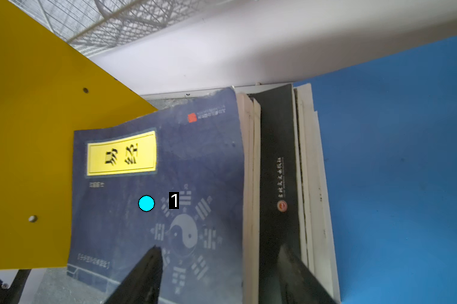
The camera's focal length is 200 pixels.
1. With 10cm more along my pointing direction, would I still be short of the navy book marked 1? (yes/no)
no
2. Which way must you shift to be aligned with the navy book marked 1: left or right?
left
